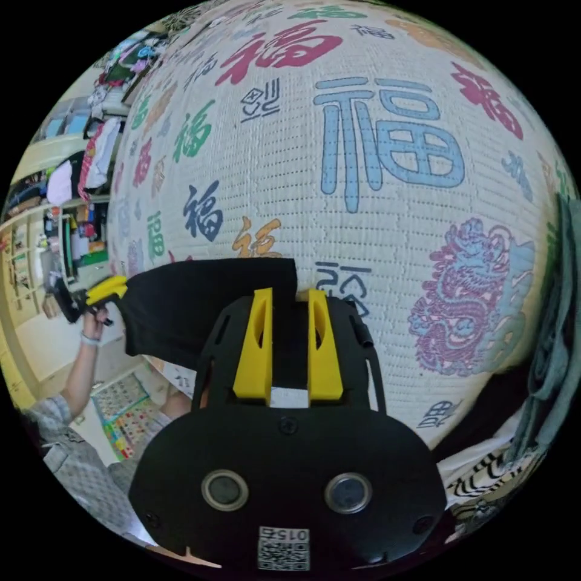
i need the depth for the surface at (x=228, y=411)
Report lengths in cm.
Around 4.8 centimeters.
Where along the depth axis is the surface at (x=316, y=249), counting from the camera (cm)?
The surface at (x=316, y=249) sits about 16.5 centimeters away.
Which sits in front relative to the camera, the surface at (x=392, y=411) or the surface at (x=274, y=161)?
Should be the surface at (x=274, y=161).
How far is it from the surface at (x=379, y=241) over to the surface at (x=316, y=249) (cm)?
Straight line: 6.1 centimeters.
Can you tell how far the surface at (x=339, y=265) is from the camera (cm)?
Depth: 16.1 centimeters.
